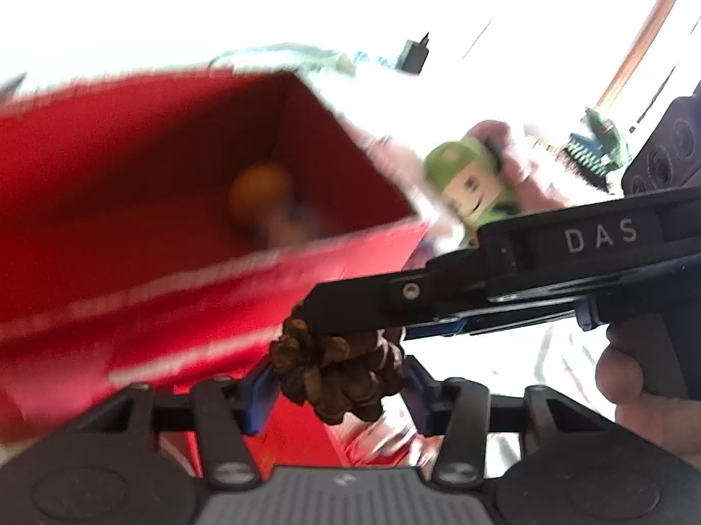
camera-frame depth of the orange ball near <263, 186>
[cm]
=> 30.1 cm
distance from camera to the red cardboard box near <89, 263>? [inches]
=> 10.3 in
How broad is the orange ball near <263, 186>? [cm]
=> 5.8 cm
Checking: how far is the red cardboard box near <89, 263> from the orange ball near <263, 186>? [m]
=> 0.161 m
